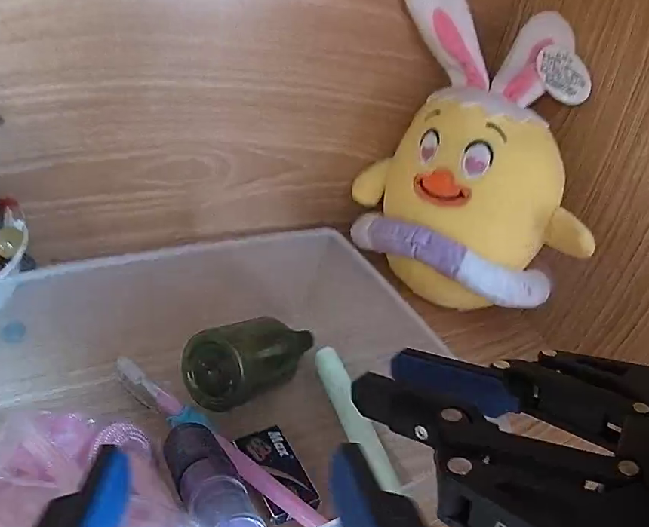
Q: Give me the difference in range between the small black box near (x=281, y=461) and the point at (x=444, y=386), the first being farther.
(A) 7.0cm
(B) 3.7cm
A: B
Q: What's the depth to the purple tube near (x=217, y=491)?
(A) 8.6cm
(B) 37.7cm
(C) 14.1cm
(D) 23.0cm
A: C
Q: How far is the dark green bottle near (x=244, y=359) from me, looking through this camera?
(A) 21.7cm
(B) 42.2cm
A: A
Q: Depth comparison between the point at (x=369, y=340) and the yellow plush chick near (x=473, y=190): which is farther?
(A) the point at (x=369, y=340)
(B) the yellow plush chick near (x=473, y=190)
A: B
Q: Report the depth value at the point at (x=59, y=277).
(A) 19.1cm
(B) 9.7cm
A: A
